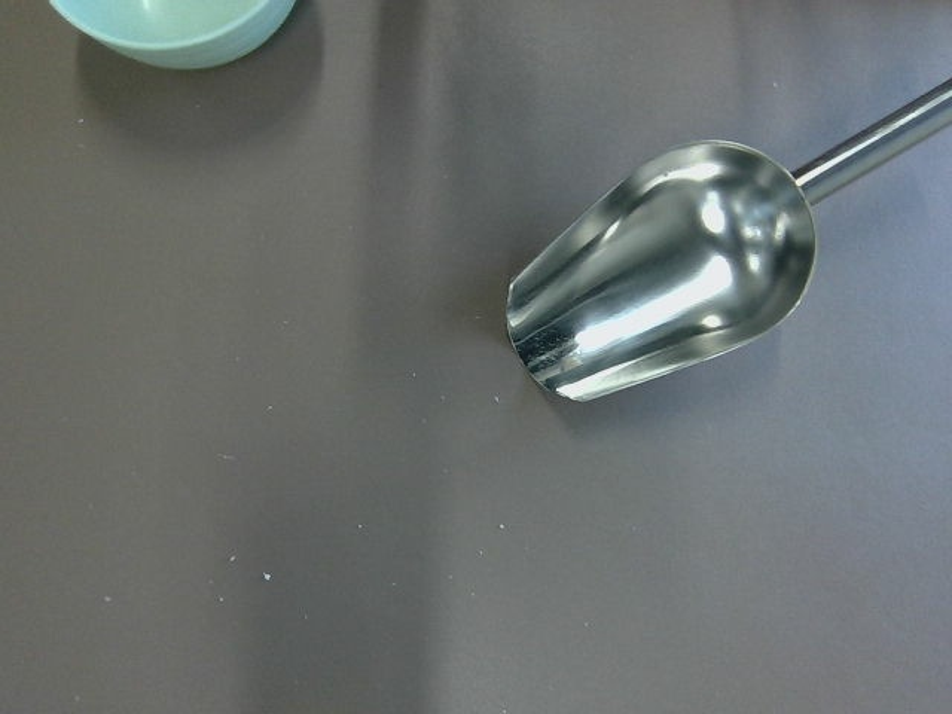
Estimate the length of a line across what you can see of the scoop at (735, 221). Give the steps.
Real size ≈ 9.4 cm
Endpoints: (705, 141), (774, 325)
Size in the image = √((774 - 705)² + (325 - 141)²) = 197 px
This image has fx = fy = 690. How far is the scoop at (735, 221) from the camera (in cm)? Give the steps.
Depth = focal length · real size / size in the image = 690 · 9.4 / 197 = 32.9 cm
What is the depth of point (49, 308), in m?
0.36
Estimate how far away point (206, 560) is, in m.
0.34
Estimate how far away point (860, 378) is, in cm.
34.9
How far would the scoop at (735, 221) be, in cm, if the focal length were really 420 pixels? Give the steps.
Depth = focal length · real size / size in the image = 420 · 9.4 / 197 = 20.0 cm
